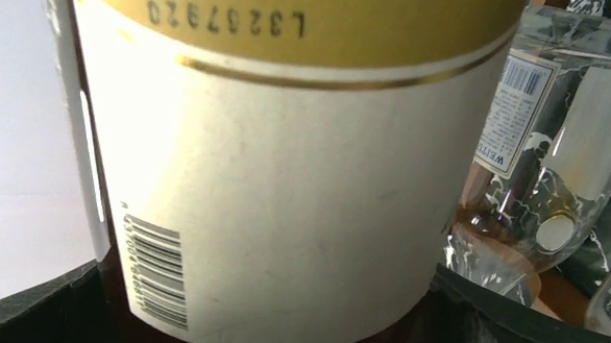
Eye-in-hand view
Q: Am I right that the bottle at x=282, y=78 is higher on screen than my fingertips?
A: Yes
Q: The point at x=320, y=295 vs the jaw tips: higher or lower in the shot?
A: Lower
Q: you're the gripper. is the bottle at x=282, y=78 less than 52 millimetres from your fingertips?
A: No
